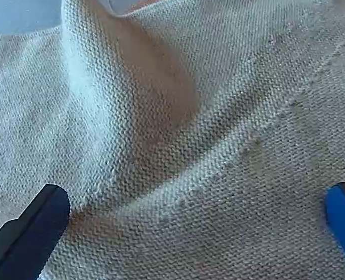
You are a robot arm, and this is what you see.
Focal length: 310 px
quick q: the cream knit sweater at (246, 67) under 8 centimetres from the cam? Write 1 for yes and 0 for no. 0
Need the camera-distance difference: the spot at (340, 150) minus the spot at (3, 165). -2.4 centimetres, approximately.
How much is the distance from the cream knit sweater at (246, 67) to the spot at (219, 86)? I'd say 1.9 centimetres.
